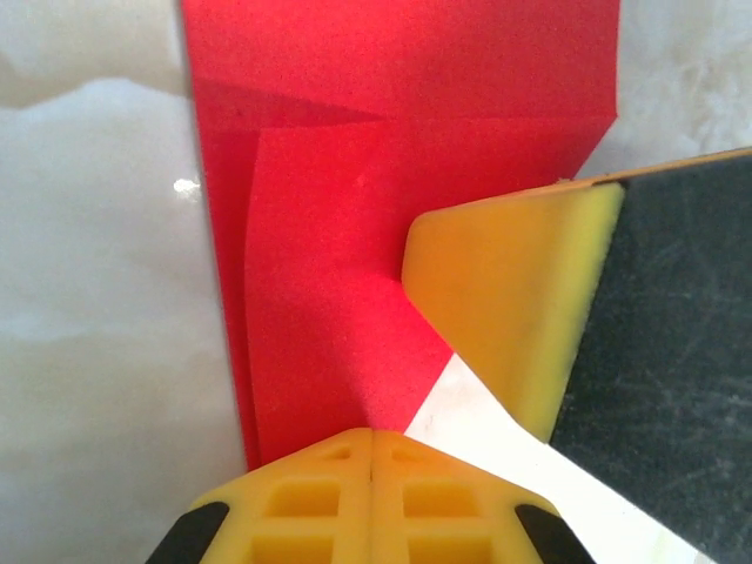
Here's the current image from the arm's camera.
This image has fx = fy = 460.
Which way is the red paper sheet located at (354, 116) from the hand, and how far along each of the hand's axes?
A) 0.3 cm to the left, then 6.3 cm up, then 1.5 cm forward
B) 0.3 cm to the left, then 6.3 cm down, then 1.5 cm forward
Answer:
A)
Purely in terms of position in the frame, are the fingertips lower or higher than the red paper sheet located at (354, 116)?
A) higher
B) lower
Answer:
B)
